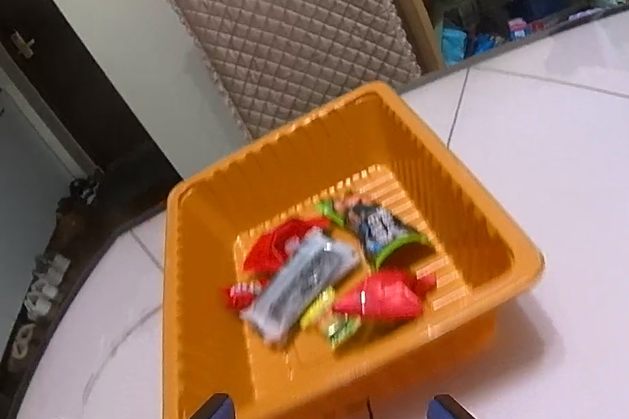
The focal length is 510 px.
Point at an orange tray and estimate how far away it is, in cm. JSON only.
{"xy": [364, 142], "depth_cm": 43.7}
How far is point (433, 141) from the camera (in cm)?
32.6
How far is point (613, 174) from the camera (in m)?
0.329
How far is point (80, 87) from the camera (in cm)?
264.2
